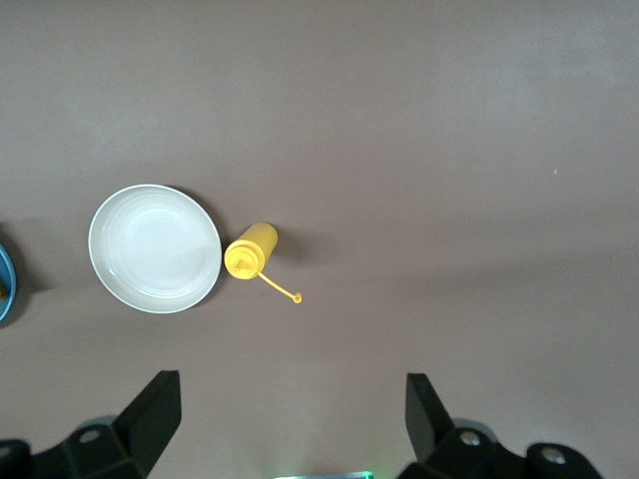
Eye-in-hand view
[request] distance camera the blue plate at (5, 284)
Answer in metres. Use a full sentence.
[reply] The blue plate at (5, 284) appears at a camera distance of 0.60 metres.
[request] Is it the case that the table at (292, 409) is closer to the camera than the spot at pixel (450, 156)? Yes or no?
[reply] No.
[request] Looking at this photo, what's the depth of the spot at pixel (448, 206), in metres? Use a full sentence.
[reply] The spot at pixel (448, 206) sits 0.57 metres from the camera.
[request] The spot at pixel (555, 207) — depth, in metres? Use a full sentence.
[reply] In camera coordinates, the spot at pixel (555, 207) has a depth of 0.57 metres.
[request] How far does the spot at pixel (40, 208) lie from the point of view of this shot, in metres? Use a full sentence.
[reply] The depth of the spot at pixel (40, 208) is 0.58 metres.
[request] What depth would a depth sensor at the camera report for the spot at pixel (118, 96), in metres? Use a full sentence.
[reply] The distance between the lens and the spot at pixel (118, 96) is 0.55 metres.
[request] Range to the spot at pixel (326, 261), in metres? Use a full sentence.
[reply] From where the picture was taken, the spot at pixel (326, 261) is about 0.60 metres away.
